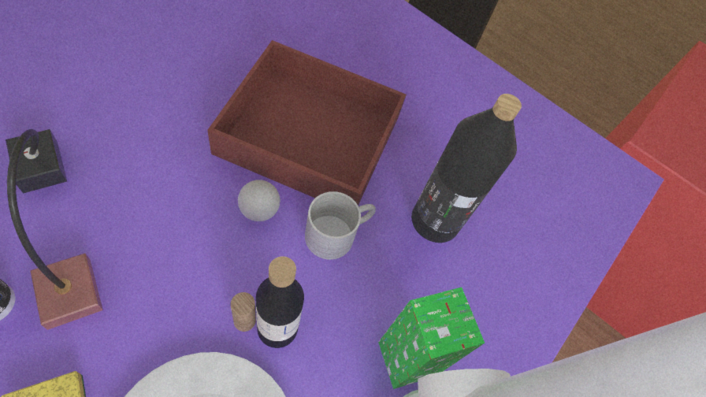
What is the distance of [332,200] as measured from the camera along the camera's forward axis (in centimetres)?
81.0

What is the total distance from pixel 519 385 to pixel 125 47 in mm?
907

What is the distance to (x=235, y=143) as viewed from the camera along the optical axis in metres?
0.828

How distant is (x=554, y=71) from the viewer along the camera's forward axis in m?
2.455

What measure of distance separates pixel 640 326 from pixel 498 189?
3.756 feet

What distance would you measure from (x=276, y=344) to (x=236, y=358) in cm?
5.7

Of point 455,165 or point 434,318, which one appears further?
point 455,165

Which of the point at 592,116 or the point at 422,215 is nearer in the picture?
the point at 422,215

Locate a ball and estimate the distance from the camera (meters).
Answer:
(258, 200), 0.784 meters

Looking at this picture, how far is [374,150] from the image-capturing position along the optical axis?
0.939m

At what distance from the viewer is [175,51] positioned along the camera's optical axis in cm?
98.9

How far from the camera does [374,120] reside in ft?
3.197

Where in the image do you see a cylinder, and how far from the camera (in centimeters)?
[243, 311], 67.9 centimeters

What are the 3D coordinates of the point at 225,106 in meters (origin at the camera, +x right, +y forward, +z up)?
(-0.213, 0.855, 0.154)

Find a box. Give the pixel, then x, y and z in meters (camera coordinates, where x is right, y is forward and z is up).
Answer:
[429, 336], at (0.087, 0.580, -0.157)

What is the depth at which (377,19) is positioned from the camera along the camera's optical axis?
1.121 meters

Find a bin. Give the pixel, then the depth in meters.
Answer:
[306,124], 0.945 meters

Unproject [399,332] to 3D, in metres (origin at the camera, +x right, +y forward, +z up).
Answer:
(0.061, 0.658, -0.173)

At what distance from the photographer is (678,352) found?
1.003 feet

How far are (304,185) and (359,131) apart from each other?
17.3 cm
